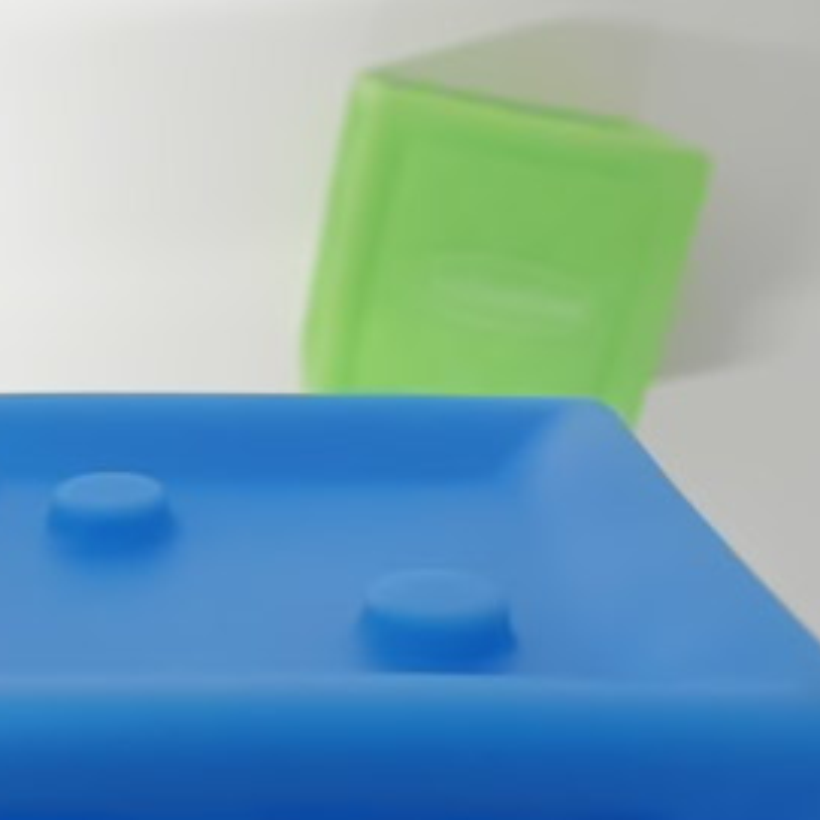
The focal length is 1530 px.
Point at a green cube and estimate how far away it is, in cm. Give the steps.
Pixel: (503, 255)
Endpoints: (328, 227), (673, 292)
Span in the image = sqrt((673 - 328)^2 + (292 - 227)^2) = 351 px
Actual span ≈ 5.6 cm
Depth = focal length * actual span / span in the image = 1530 * 5.6 / 351 = 24.4 cm
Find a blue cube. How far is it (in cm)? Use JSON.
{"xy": [334, 773], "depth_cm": 7.0}
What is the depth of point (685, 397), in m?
0.303
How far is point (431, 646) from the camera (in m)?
0.075
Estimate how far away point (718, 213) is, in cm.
29.4
